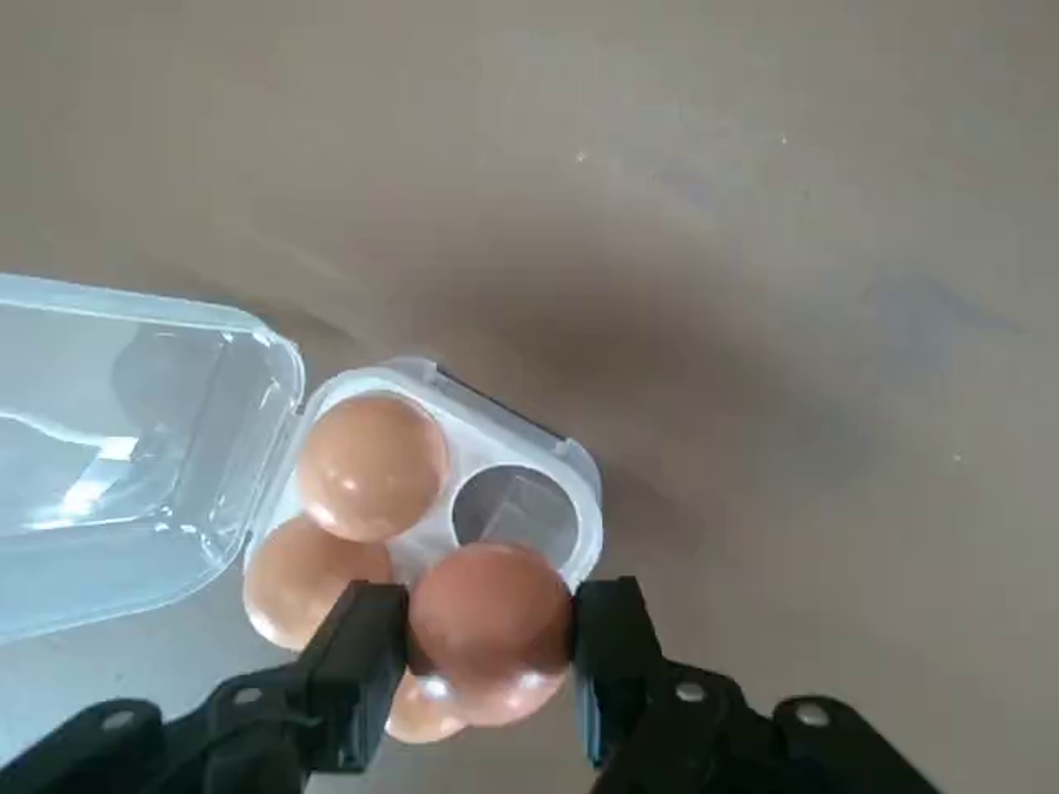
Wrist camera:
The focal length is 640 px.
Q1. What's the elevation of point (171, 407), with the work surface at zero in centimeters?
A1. 4.0 centimeters

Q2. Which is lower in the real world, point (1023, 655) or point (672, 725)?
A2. point (1023, 655)

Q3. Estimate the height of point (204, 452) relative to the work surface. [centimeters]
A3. 3.5 centimeters

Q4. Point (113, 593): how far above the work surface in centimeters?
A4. 6.2 centimeters

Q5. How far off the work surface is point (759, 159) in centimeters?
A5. 0.0 centimeters

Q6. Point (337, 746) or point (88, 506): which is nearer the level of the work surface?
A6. point (88, 506)

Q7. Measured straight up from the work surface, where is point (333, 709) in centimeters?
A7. 13.6 centimeters

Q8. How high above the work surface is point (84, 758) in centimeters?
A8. 15.8 centimeters

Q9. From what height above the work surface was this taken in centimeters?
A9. 21.4 centimeters

